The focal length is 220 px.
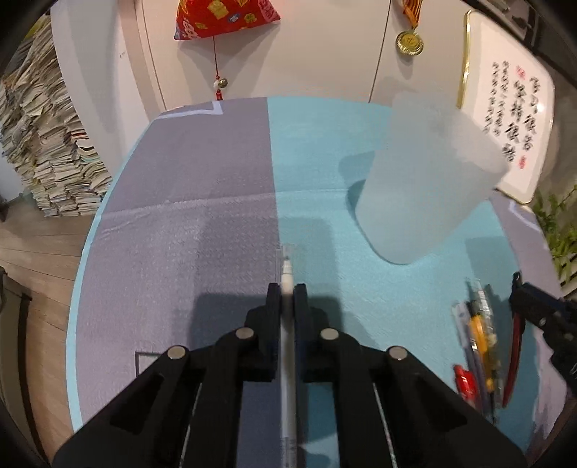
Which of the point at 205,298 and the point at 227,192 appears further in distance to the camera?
the point at 227,192

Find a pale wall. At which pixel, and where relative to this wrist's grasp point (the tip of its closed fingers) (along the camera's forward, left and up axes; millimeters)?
(317, 54), offset (227, -61, 426)

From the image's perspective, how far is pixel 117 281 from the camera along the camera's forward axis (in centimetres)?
12.5

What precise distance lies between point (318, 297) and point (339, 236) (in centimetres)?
4.7

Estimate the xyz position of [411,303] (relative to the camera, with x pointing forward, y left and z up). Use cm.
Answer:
(12.9, -8.3, -4.7)

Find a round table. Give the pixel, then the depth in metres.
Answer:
(151, 252), 0.140 metres

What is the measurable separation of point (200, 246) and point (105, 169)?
802 mm

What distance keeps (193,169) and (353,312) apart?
0.177 meters

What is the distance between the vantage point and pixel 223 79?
12.15 inches

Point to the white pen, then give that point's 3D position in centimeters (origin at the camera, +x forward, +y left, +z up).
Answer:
(287, 279), at (12.6, 0.1, -2.6)

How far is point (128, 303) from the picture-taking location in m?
0.118

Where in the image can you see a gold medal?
(409, 42)

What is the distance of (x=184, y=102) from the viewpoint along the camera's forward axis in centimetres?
43.1

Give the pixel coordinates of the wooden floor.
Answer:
(32,259)

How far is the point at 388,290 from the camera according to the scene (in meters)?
0.134

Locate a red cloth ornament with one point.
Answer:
(224, 14)

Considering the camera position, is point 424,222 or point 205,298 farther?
point 205,298

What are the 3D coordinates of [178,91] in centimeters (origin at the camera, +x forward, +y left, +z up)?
(40.2, 26.9, 34.9)

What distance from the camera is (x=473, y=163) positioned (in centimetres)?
6.3

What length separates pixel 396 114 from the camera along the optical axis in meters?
0.086

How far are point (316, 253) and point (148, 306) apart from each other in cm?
12.0

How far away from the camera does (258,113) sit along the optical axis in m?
0.241

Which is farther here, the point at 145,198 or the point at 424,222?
the point at 145,198
